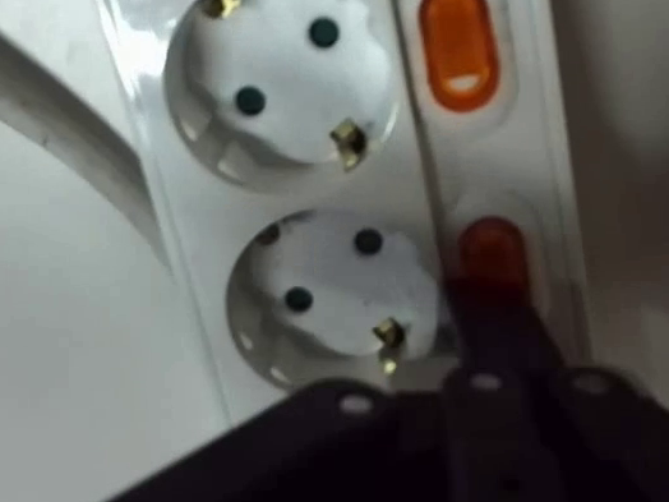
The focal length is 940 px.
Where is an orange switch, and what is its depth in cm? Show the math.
Pixel: (458, 35)
Endpoints: (426, 51), (494, 41)
Apparent size = sqrt((494 - 426)^2 + (51 - 41)^2) = 69 px
Physical size: about 1.1 cm
Depth = focal length * physical size / apparent size = 940 * 1.1 / 69 = 15.0 cm
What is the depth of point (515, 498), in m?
0.095
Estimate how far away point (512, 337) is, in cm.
14.4
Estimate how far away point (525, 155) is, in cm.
16.4
